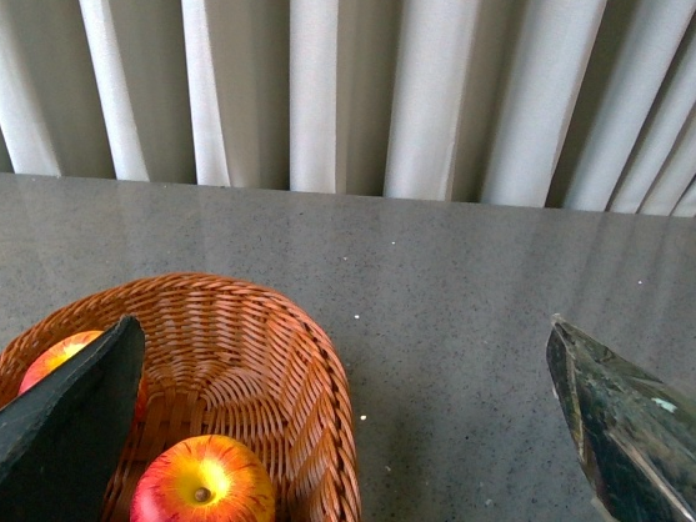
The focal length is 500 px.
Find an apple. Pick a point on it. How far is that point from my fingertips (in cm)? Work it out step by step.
Where the fingertips would meet: at (339, 334), depth ≈ 10.2 cm
Apple: at (209, 478), depth ≈ 24.9 cm
Ahead = object depth - fingertip depth = 24.9 - 10.2 = 14.7 cm
Right of the fingertips ≈ -5.2 cm
Down from the fingertips ≈ 10.4 cm
Distance = √(ahead² + right² + down²) = √(14.7² + (-5.2)² + 10.4²) = 18.7 cm
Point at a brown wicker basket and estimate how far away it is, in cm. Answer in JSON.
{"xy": [239, 365], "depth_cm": 39.4}
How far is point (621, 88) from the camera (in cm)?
56.5
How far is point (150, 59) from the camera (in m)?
0.623
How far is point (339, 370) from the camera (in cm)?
31.5
